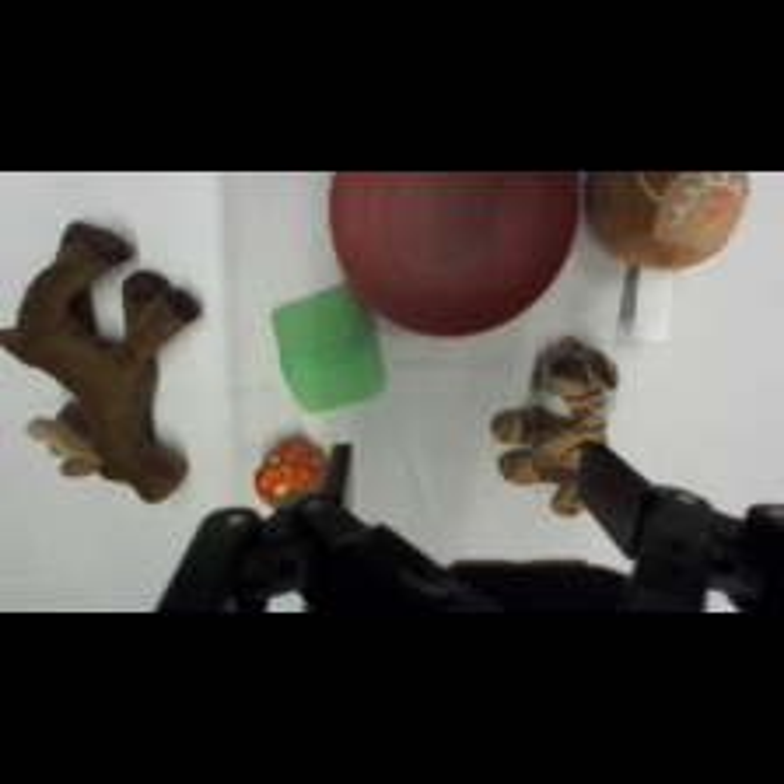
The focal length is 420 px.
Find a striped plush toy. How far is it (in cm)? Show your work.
Pixel: (558, 421)
Edges: (531, 483), (576, 340)
Apparent size = √((576 - 531)² + (483 - 340)²) = 150 px
Physical size ≈ 13.5 cm
Distance from the camera = focal length · physical size / apparent size = 420 · 13.5 / 150 = 37.8 cm
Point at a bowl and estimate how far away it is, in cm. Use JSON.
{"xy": [456, 246], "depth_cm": 35.0}
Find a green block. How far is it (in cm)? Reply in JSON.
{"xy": [327, 348], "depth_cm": 33.7}
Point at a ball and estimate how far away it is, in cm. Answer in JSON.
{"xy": [292, 467], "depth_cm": 36.1}
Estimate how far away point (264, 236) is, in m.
0.349
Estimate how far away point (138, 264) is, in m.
0.354
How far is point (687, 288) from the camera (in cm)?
36.5
